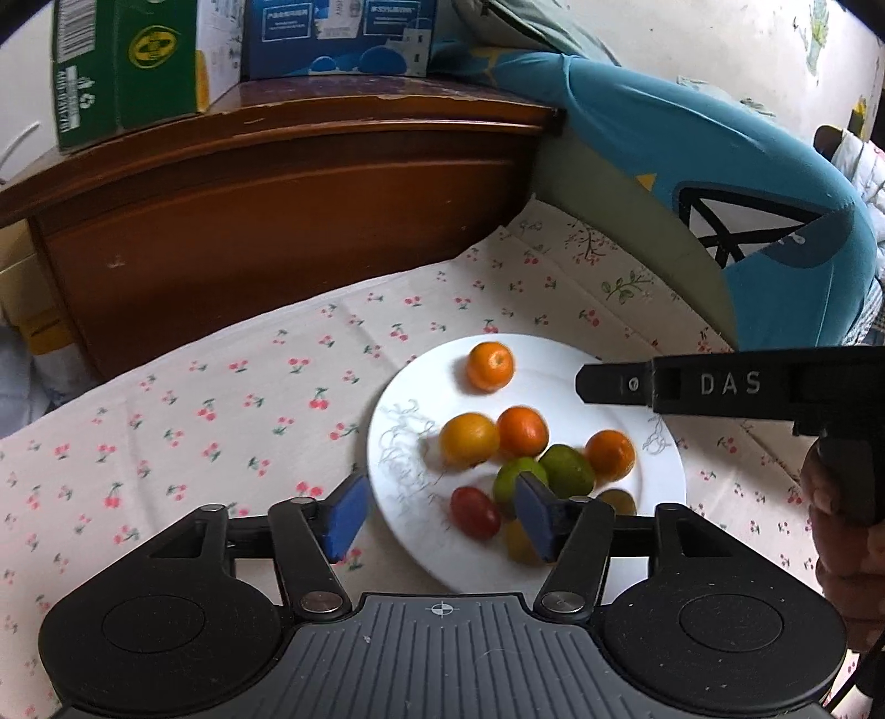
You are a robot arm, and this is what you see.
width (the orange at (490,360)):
3.3cm.
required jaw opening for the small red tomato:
2.2cm.
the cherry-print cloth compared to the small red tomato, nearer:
The small red tomato.
